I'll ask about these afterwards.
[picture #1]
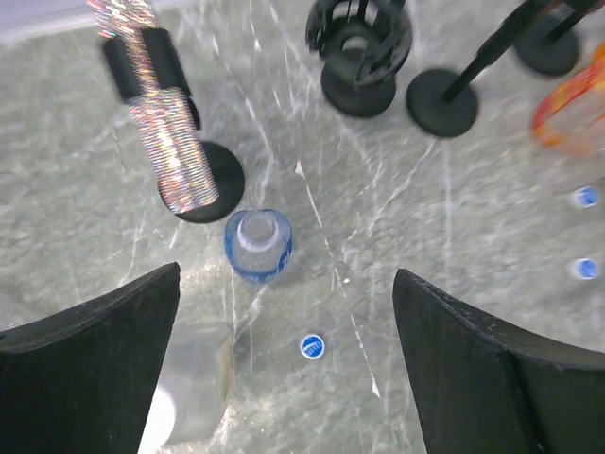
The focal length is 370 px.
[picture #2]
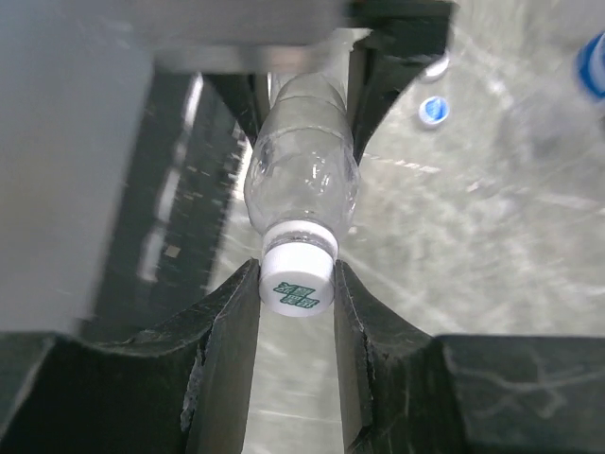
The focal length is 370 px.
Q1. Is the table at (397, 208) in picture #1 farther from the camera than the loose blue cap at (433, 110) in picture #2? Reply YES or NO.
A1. YES

